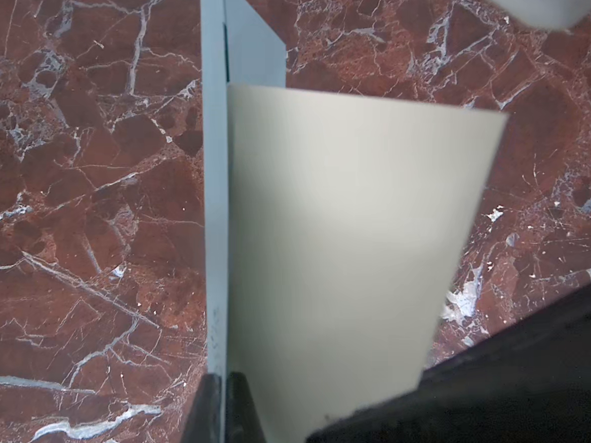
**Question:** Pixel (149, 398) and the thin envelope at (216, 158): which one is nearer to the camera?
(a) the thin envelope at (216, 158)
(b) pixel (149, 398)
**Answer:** (a) the thin envelope at (216, 158)

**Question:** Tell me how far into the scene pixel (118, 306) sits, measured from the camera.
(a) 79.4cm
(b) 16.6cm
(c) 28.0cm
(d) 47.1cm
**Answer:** (c) 28.0cm

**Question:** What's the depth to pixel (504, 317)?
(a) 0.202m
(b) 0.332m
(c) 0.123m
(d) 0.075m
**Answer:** (b) 0.332m

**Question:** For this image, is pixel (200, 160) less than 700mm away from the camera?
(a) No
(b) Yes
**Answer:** (b) Yes

